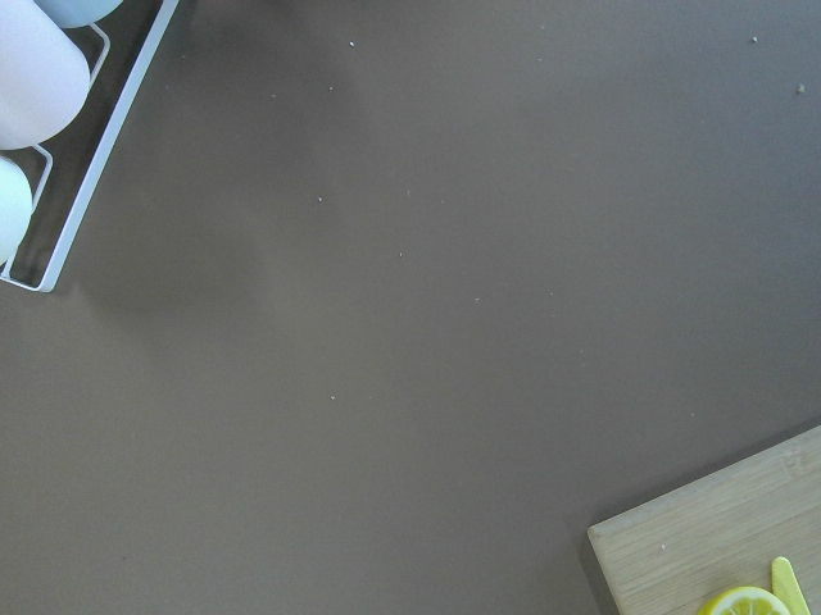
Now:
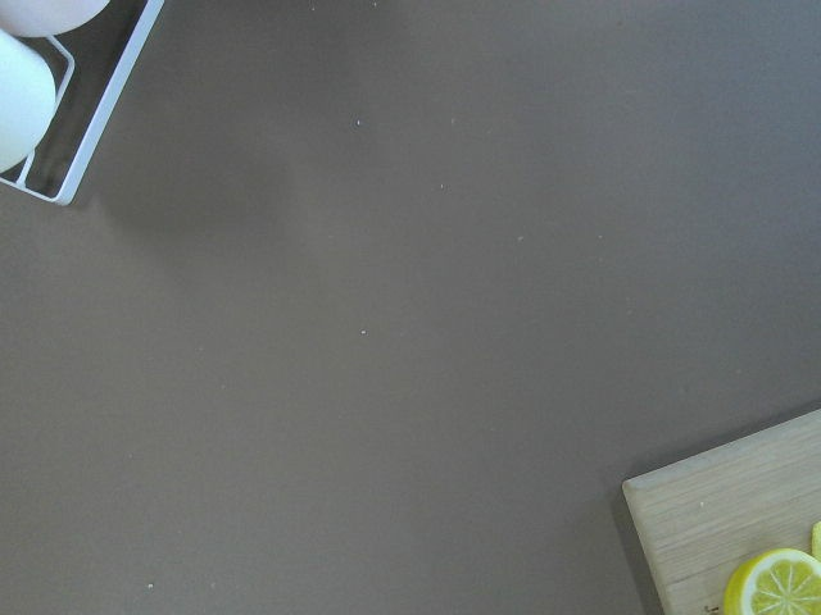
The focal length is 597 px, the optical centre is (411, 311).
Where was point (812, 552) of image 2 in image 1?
[772, 588]
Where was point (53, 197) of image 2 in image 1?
[36, 287]
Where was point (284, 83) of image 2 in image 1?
[248, 167]
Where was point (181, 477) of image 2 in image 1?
[166, 543]
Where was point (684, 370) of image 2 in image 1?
[640, 417]
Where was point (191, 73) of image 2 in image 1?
[161, 162]
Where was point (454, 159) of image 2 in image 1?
[411, 229]
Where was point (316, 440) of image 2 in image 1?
[292, 501]
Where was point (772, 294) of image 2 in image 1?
[721, 339]
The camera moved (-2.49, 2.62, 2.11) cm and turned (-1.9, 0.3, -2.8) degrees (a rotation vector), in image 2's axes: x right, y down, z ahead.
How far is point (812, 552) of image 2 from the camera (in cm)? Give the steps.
In image 1: (772, 588)
Lens distortion: small
Without the rotation = (772, 588) rotated by (1.9, -0.3, 2.8) degrees = (749, 580)
Parallax in x = 749 - 812 = -63 px
Pixels from centre = 749 - 411 = 338 px
Depth = (focal length × move right - pixels from centre × move ahead) / parallax = (597 × (-2.49) - 338 × 2.11) / (-63) = (-1486.53 - 713.18) / (-63) = -2199.71 / (-63) = 34.9 cm
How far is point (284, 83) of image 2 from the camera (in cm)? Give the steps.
In image 1: (248, 167)
Lens distortion: small
Without the rotation = (248, 167) rotated by (1.9, -0.3, 2.8) degrees = (251, 138)
Parallax in y = 138 - 83 = 55 px
Pixels from centre = 138 - 311 = -173 px
Depth = (focal length × move down - pixels from centre × move ahead) / parallax = (597 × 2.62 - (-173) × 2.11) / 55 = (1564.14 - (-365.03)) / 55 = 1929.17 / 55 = 35.1 cm
